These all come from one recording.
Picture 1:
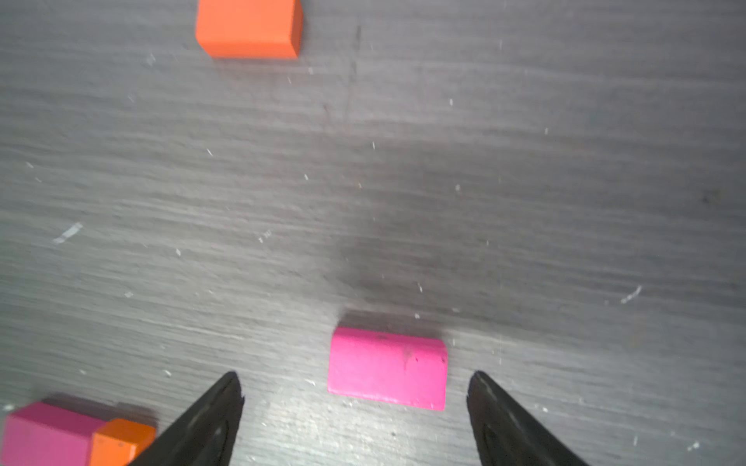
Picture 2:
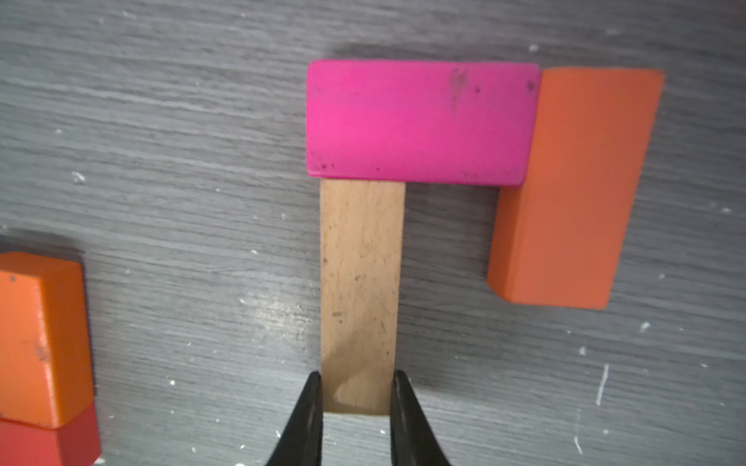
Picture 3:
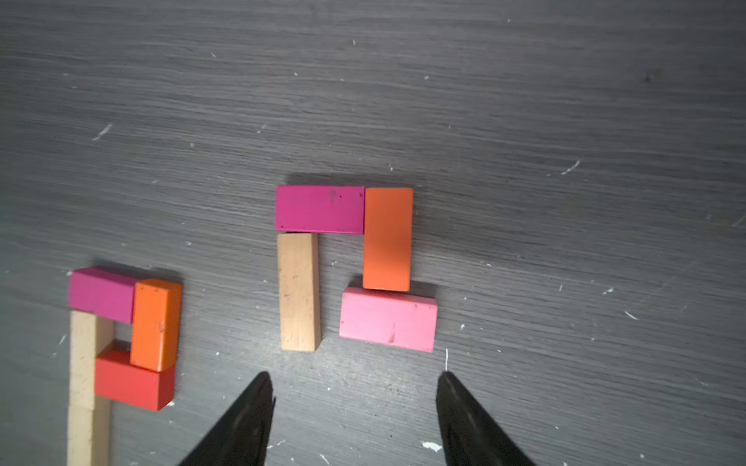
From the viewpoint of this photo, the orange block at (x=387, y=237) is 16.1 cm away.
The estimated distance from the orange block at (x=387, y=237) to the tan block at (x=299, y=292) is 6.7 cm.
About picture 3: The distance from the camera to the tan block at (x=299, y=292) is 17.3 cm.
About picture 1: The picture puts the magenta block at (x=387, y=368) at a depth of 13.1 cm.
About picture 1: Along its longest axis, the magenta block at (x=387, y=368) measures 5.9 cm.
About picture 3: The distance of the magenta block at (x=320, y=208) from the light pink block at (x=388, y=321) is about 7.9 cm.
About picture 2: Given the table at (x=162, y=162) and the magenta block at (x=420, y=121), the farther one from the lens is the table.
